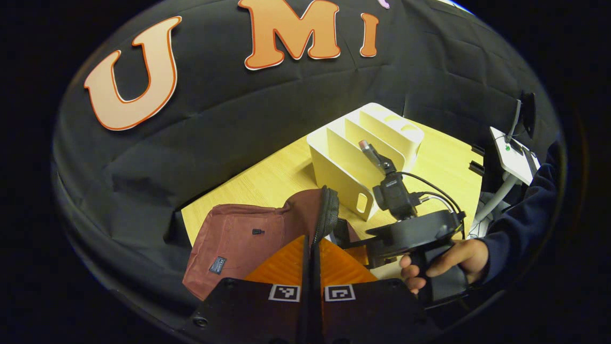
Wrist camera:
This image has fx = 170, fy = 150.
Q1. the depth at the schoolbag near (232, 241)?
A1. roughly 13.3 inches

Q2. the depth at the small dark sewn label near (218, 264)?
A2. roughly 11.4 inches

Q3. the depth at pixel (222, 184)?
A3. roughly 23.9 inches

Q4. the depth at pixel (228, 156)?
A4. roughly 20.9 inches

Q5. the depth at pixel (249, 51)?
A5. roughly 12.7 inches

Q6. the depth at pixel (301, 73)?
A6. roughly 18.9 inches

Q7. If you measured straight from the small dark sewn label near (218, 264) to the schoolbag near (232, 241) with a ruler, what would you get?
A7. roughly 2.9 inches

